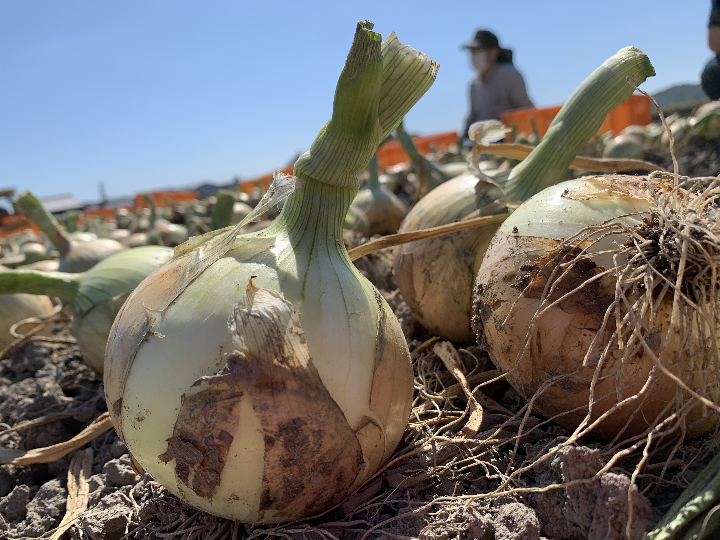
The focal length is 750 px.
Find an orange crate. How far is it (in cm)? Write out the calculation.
Position in the image: (610, 123)
Edge pixels: (502, 120), (650, 113)
Apparent size = √((650 − 502)² + (120 − 113)²) = 148 px
Real size ≈ 65.0 cm
Distance from the camera = focal length × real size / apparent size = 750 × 65.0 / 148 = 329.4 cm
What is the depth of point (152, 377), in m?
0.937
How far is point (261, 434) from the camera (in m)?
0.924
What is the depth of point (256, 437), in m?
0.924
